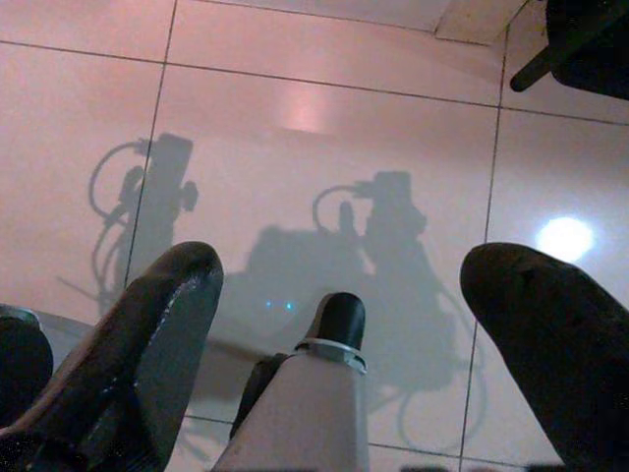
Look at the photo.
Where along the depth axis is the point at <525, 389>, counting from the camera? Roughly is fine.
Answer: ~86mm
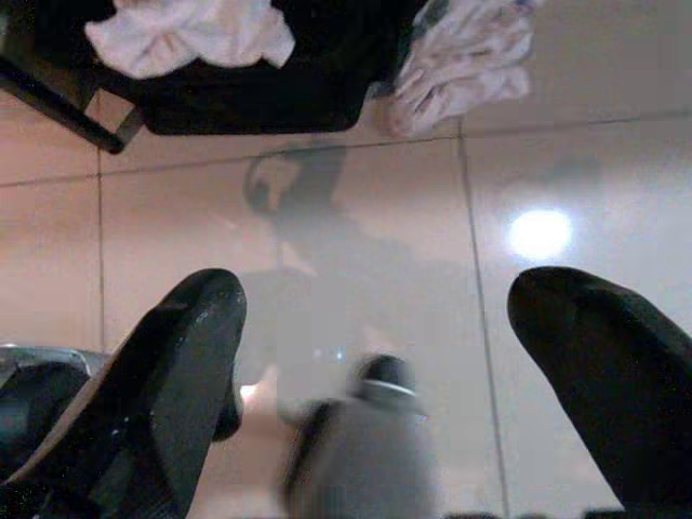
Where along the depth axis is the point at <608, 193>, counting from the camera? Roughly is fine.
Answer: ~624mm
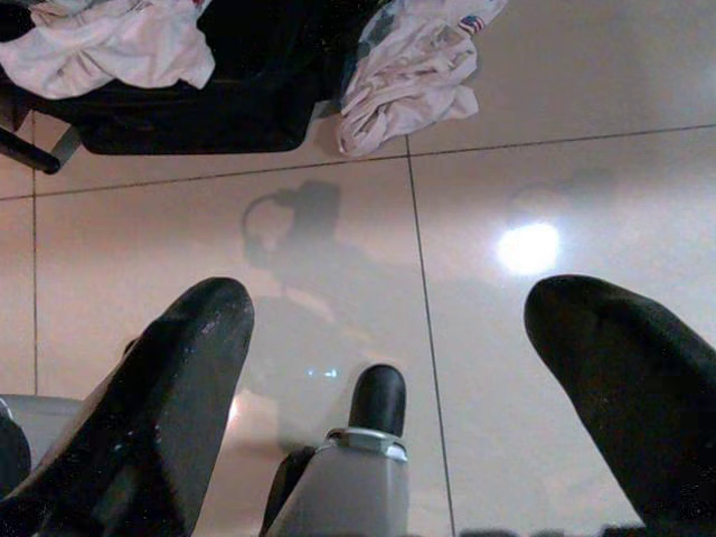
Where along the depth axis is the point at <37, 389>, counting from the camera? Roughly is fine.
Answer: ~639mm
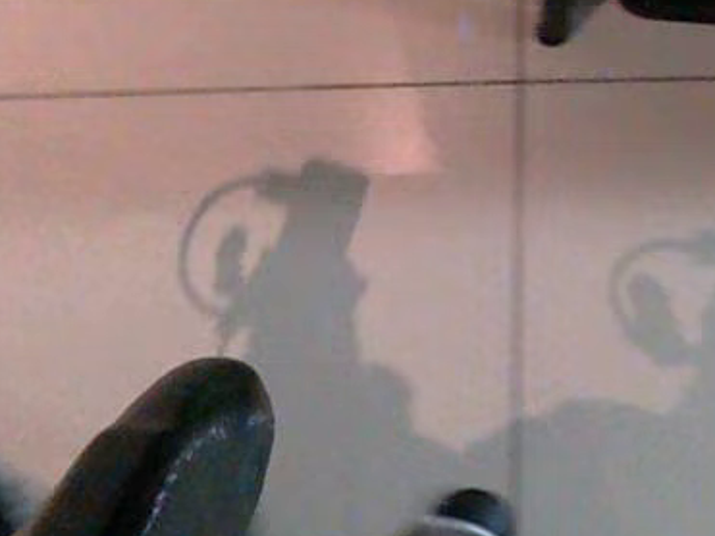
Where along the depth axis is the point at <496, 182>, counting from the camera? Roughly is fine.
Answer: ~635mm
